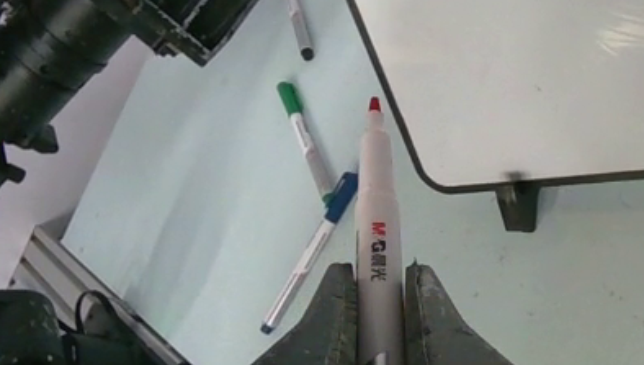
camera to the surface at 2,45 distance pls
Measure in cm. 41.9
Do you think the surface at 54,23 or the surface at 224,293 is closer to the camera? surface at 54,23
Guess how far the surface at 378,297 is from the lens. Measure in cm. 11.6
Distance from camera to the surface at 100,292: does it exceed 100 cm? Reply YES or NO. NO
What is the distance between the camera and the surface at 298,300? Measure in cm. 53.9
